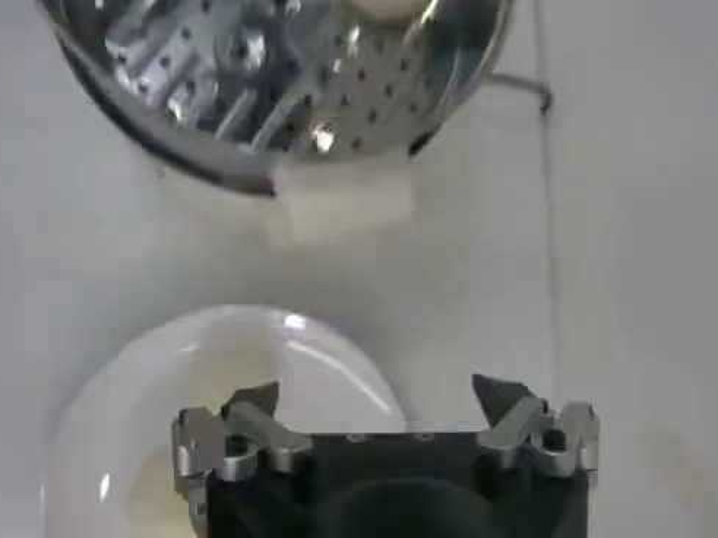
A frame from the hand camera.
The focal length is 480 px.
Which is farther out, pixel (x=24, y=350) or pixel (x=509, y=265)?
Pixel (x=509, y=265)

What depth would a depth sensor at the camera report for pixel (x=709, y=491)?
0.360 meters

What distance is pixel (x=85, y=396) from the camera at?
0.389 meters

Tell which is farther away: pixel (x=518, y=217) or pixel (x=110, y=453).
Pixel (x=518, y=217)

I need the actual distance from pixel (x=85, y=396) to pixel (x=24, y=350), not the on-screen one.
0.072 meters

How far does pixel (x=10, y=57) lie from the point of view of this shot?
0.435 meters

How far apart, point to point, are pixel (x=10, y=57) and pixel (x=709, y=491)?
0.697 meters

